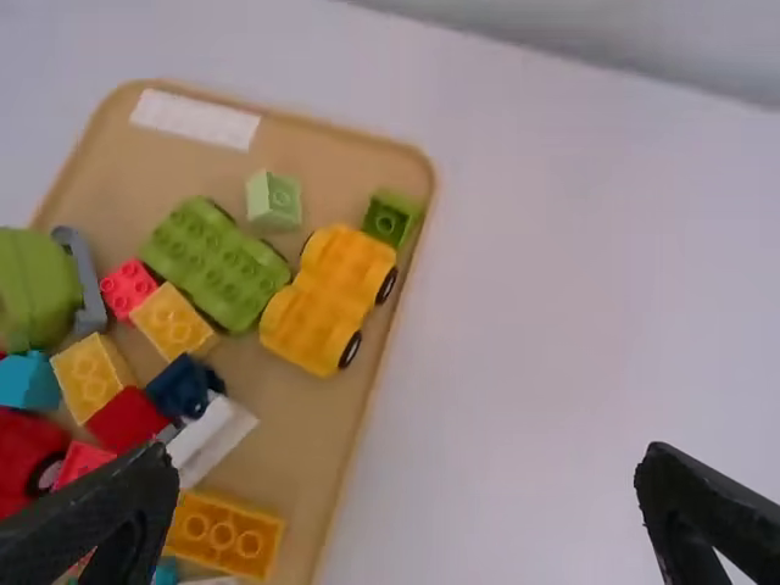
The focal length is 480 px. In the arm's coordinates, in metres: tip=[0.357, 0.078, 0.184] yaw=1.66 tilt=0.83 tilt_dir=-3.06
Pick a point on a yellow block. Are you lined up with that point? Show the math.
Yellow block: pixel (168, 322)
Spot straight below the gripper: (401, 480)
Gap right in the image ~ -0.147 m
Gap up in the image ~ 0.094 m
Image right, in the arm's axes = (cos(yaw), sin(yaw)) = (cos(1.66), sin(1.66)) = (-0.089, 0.996)
Image up, in the arm's axes = (-sin(yaw), cos(yaw)) = (-0.996, -0.089)
Move = gap right * image right + gap up * image up = -0.147 * (-0.089, 0.996) + 0.094 * (-0.996, -0.089) = (-0.081, -0.155) m
New position = tip + move = (0.357, 0.078) + (-0.081, -0.155) = (0.276, -0.077) m
Length of the move = sqrt((-0.081)**2 + (-0.155)**2) = 0.175 m
Lined up (within 0.02 m)? 0.175 >= 0.02, so no
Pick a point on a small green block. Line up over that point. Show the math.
Small green block: pixel (274, 210)
Spot straight below the gripper: (401, 480)
Gap right in the image ~ -0.084 m
Gap up in the image ~ 0.171 m
Image right, in the arm's axes = (cos(yaw), sin(yaw)) = (cos(1.66), sin(1.66)) = (-0.089, 0.996)
Image up, in the arm's axes = (-sin(yaw), cos(yaw)) = (-0.996, -0.089)
Move = gap right * image right + gap up * image up = -0.084 * (-0.089, 0.996) + 0.171 * (-0.996, -0.089) = (-0.163, -0.099) m
New position = tip + move = (0.357, 0.078) + (-0.163, -0.099) = (0.194, -0.021) m
Length of the move = sqrt((-0.163)**2 + (-0.099)**2) = 0.191 m
Lined up before moving (within 0.02 m)? 0.191 >= 0.02, so no
